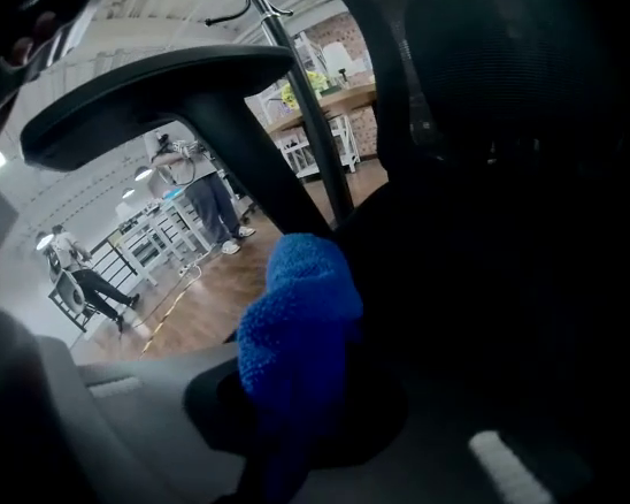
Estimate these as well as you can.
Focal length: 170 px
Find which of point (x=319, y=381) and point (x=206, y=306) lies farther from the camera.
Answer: Point (x=206, y=306)
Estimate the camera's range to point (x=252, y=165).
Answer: About 14.8 cm
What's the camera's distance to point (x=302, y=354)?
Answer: About 6.1 cm
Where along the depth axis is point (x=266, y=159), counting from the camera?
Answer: About 15.4 cm
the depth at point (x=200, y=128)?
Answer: About 10.7 cm
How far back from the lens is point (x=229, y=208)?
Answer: About 159.1 cm
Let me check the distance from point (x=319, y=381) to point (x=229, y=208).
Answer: About 182.1 cm
